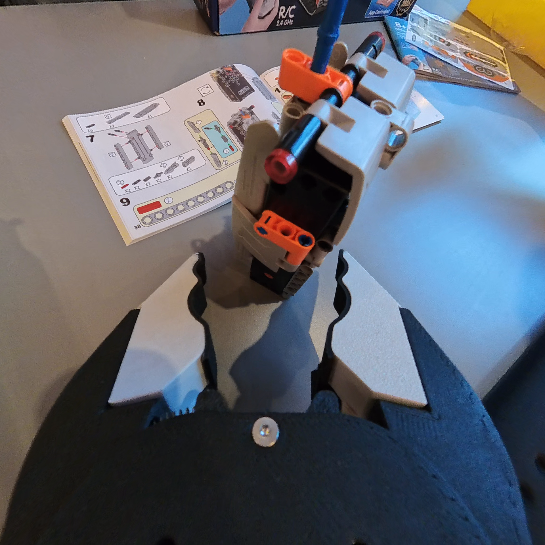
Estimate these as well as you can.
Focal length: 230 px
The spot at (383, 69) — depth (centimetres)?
8 cm
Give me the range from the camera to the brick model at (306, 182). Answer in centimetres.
7 cm
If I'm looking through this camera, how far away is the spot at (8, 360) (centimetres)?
12 cm
